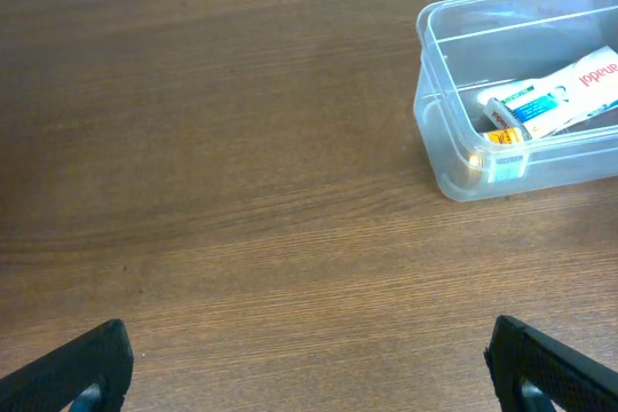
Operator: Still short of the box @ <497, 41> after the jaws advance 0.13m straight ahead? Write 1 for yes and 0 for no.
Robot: 1
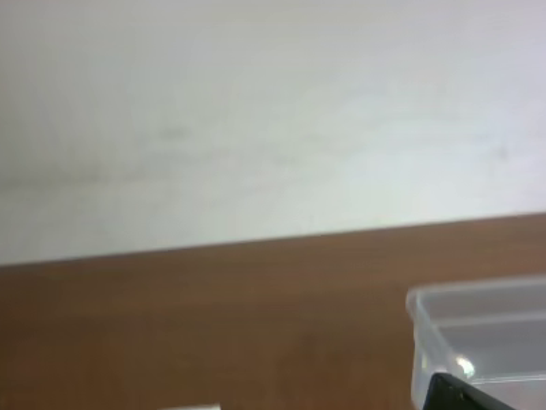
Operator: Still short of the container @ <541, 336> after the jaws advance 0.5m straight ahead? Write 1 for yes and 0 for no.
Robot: 0
